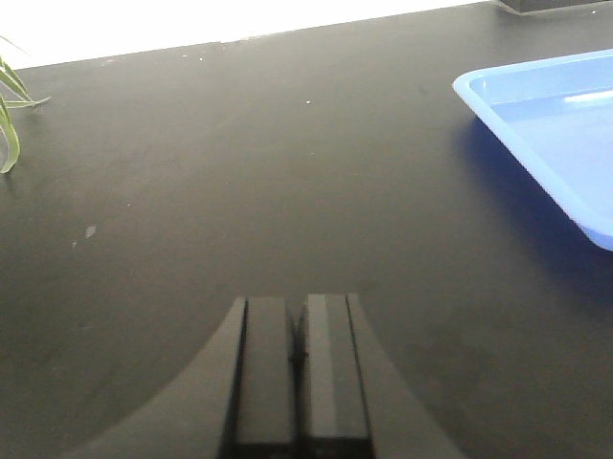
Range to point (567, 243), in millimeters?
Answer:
300 mm
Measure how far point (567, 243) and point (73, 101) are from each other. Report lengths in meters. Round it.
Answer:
0.60 m
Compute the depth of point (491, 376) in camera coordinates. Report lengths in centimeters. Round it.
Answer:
23 cm
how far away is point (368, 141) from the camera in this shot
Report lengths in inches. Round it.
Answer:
17 in
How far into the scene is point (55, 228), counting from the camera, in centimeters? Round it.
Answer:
39 cm
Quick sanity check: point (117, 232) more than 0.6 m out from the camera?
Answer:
no
